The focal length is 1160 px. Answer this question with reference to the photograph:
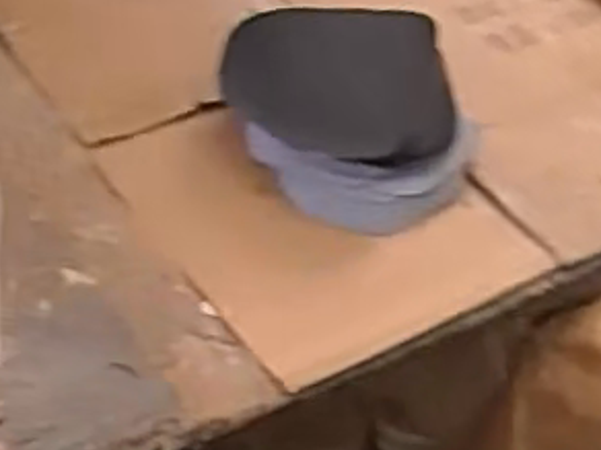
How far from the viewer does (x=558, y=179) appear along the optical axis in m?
1.30

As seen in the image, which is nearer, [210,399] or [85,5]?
[210,399]

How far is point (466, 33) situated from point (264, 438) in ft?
1.96

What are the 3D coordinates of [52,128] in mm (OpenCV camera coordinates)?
(-272, -106, 1251)

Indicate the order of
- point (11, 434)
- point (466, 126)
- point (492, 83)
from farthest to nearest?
point (492, 83) > point (466, 126) > point (11, 434)

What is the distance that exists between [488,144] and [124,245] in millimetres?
505

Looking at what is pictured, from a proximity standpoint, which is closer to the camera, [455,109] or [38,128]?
[38,128]

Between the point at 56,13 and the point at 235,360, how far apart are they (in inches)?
29.15

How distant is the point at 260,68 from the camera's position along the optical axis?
1296 mm

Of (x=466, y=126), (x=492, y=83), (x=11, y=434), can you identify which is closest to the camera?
(x=11, y=434)

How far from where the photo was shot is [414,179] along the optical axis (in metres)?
1.25

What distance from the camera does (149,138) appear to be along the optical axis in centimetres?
127.7

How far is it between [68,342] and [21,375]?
6.3 cm

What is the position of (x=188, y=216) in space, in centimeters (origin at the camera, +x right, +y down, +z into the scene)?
(-12.4, -0.9, 127.6)

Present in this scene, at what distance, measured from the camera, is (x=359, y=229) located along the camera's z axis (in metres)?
1.29

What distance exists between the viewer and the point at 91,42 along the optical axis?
158.6 cm

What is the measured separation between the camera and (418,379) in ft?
5.59

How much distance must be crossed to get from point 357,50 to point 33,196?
1.331 ft

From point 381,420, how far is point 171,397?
0.76 meters

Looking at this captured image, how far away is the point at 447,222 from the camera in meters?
1.29

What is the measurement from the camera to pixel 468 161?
1318mm

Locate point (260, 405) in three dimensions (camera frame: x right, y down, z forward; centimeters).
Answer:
(-3.6, 15.8, 101.9)

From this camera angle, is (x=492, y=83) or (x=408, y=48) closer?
(x=408, y=48)
